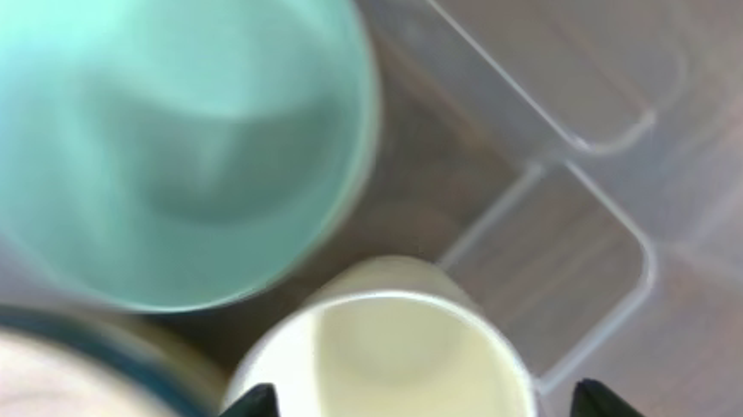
Question: Want the teal bowl at column 146, row 86 closer to the image centre? Push it from which side, left or right?
Answer: Left.

Question: Which way, left or right, should you tell someone standing behind the camera and facing the same way to turn so the teal bowl at column 146, row 86 is straight ahead?
Answer: Left.

